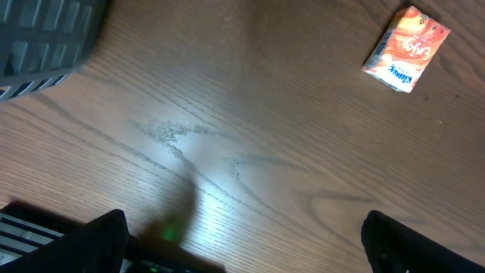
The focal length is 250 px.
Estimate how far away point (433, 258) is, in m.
0.060
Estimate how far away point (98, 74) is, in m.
0.283
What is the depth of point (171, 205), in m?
0.334
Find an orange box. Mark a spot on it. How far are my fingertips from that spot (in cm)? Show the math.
Where the fingertips would meet: pixel (241, 223), depth: about 9.5 cm
Orange box: pixel (413, 38), depth: about 25.2 cm
Forward = object depth - fingertip depth = 25.2 - 9.5 = 15.7 cm
Right of the fingertips: about 17.6 cm
Down from the fingertips: about -13.6 cm
Straight-line distance = sqrt(forward^2 + right^2 + down^2) = sqrt(15.7^2 + 17.6^2 + (-13.6)^2) = 27.2 cm
